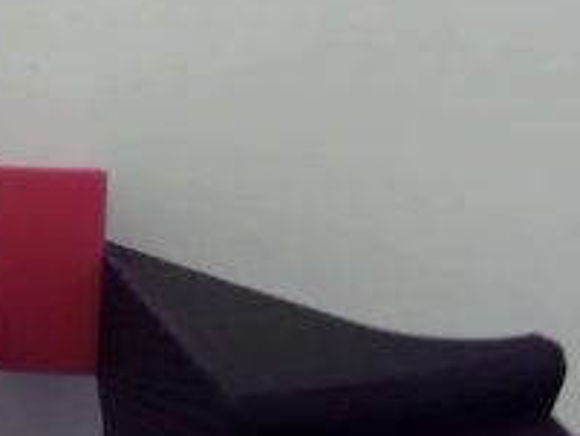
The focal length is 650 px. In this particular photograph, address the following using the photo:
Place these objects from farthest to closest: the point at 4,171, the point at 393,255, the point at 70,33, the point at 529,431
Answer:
the point at 393,255 → the point at 70,33 → the point at 4,171 → the point at 529,431

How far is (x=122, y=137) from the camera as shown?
0.413 ft

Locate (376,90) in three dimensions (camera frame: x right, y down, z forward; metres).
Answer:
(0.020, -0.027, 0.147)

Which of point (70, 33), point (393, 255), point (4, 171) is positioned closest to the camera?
point (4, 171)

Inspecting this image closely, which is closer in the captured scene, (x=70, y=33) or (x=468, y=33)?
(x=70, y=33)

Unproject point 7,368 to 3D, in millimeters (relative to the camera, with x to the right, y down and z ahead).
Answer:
(-41, 24, 92)

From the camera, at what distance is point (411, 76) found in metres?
0.150

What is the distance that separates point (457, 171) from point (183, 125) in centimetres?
6.9

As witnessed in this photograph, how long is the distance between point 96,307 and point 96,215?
1.4 centimetres

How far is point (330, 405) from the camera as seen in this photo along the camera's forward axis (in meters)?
0.045

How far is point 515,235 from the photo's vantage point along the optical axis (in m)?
0.166

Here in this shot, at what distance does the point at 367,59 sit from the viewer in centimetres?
14.5

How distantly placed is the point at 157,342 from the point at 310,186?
80 millimetres

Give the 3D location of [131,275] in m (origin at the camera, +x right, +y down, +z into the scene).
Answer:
(-0.020, 0.008, 0.083)

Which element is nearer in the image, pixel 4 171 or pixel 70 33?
pixel 4 171

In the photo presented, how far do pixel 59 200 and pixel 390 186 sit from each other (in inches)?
3.19

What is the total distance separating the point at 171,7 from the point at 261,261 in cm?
5.6

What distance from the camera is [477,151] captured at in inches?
6.25

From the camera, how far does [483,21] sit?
158mm

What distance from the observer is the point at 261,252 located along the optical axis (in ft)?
0.456

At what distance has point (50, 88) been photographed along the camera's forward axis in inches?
4.70

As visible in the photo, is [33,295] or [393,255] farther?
[393,255]
